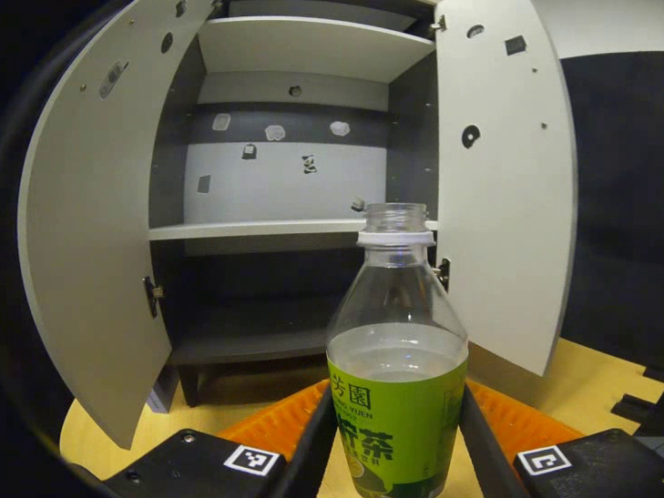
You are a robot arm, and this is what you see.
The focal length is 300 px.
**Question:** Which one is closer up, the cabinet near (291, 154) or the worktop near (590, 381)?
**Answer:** The worktop

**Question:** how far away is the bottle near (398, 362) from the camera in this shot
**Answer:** 9.2 cm

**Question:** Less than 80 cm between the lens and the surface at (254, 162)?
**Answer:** Yes

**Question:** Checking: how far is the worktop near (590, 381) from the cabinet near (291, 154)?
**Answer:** 86.2 cm

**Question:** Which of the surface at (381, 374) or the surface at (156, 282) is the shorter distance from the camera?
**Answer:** The surface at (381, 374)

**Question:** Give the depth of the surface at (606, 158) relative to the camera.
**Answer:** 66.3 cm

